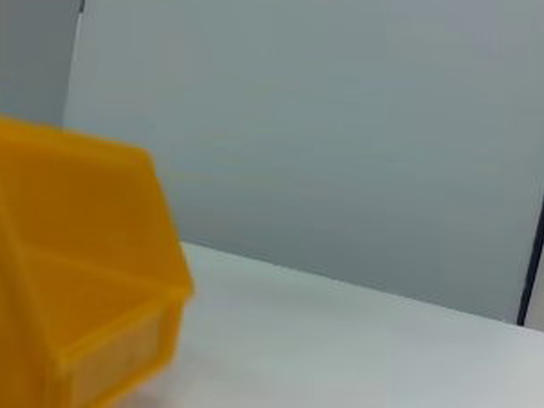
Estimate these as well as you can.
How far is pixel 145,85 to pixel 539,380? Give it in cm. 38.9
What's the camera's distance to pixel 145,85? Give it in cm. 89.9
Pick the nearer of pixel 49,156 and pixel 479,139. pixel 49,156
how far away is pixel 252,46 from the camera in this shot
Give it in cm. 89.1
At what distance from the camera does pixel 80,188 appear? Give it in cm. 52.3
